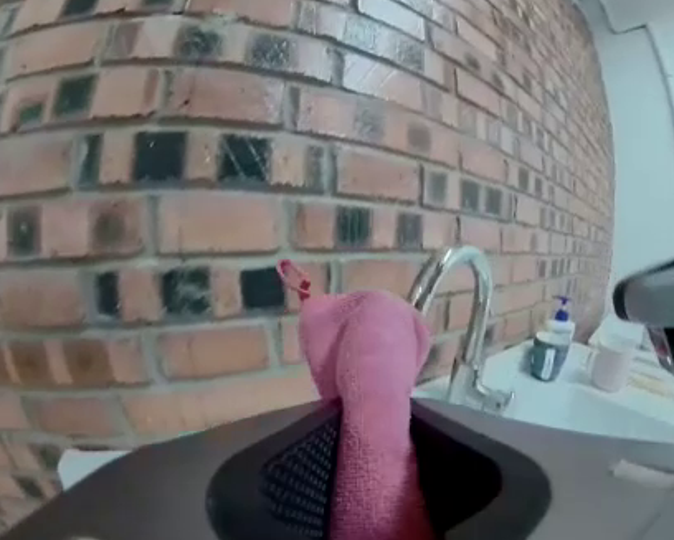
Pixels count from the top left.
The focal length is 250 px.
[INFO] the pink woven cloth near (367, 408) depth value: 86mm
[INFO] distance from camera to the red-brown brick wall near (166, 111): 187mm
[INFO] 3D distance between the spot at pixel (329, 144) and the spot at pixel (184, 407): 316mm
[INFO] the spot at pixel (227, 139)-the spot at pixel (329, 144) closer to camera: the spot at pixel (227, 139)
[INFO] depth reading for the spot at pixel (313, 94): 236mm
